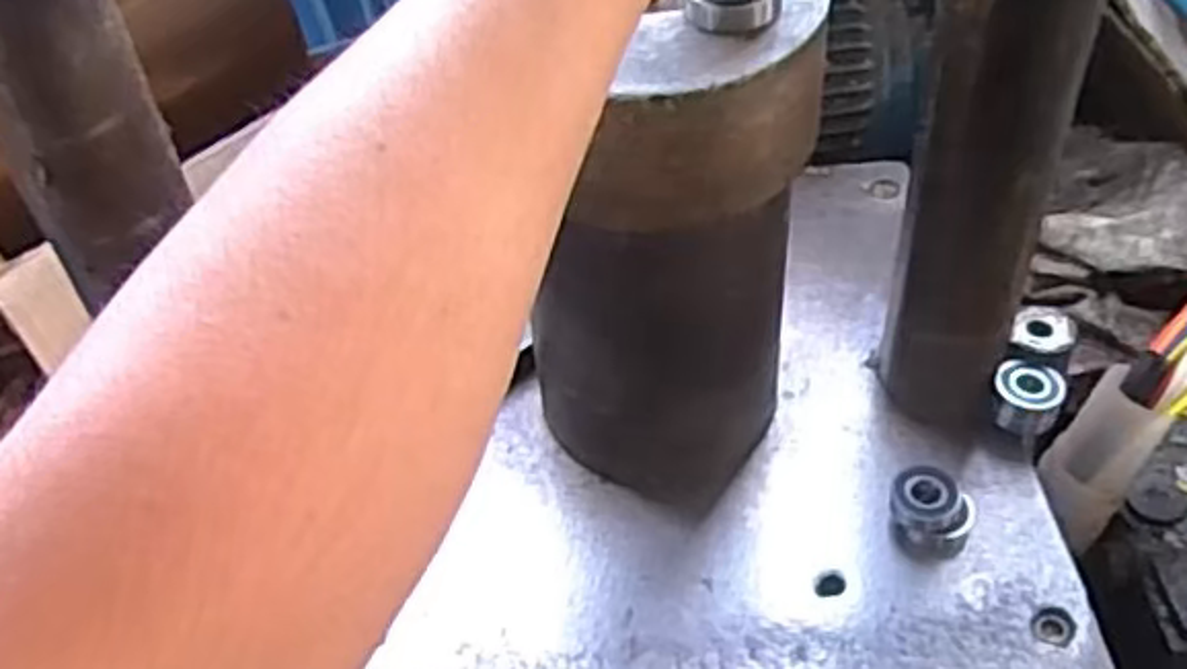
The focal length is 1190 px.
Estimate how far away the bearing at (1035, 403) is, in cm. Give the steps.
Edges: (1024, 360), (1024, 438)
Actual span ≈ 4.1 cm
Span in the image = 438 − 360 = 78 px
Depth = focal length × actual span ÷ span in the image = 1190 × 4.1 ÷ 78 = 62.6 cm
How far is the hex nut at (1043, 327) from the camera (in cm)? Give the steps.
Edges: (1012, 330), (1077, 330)
Actual span ≈ 3.6 cm
Span in the image = 1077 − 1012 = 65 px
Depth = focal length × actual span ÷ span in the image = 1190 × 3.6 ÷ 65 = 65.9 cm
